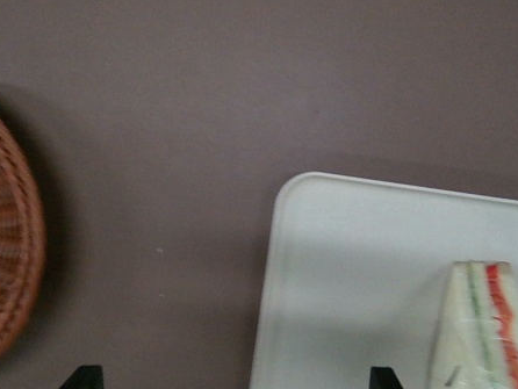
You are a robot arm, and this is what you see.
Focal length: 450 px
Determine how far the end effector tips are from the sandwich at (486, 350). 25 cm away.
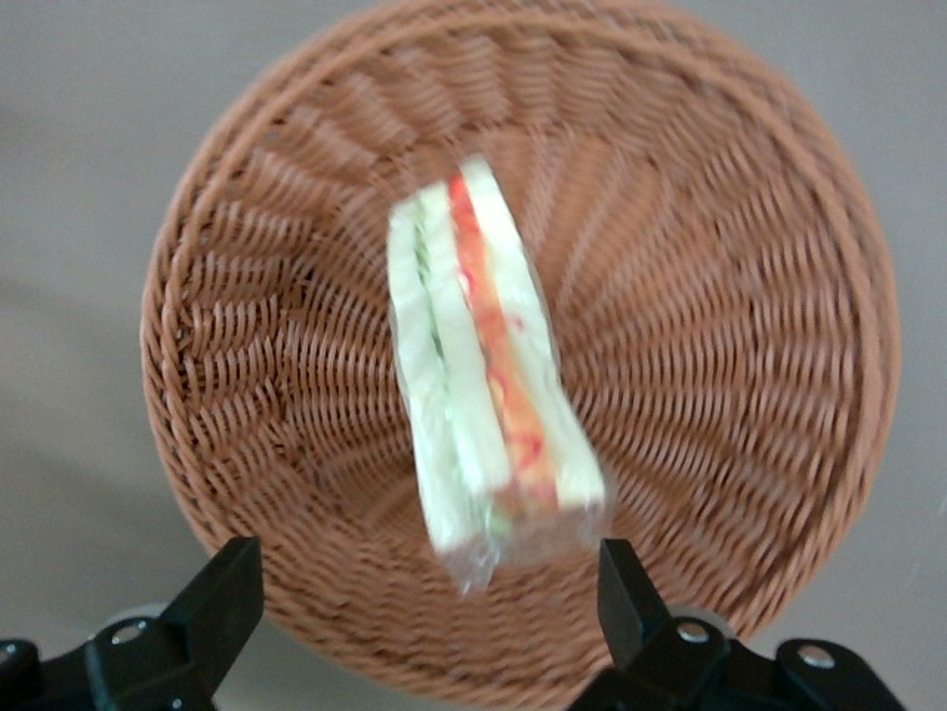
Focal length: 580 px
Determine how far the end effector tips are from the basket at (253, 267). 15 cm away.
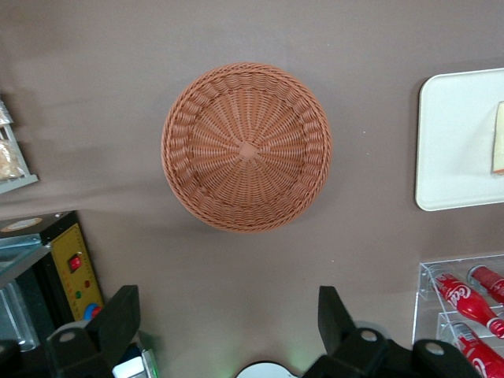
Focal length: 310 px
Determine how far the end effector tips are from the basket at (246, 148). 42 cm away.
